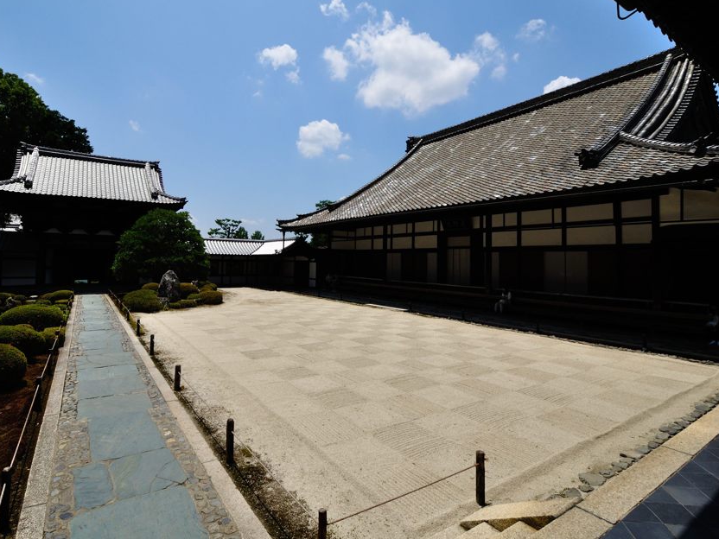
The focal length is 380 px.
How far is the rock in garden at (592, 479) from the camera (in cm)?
427.5
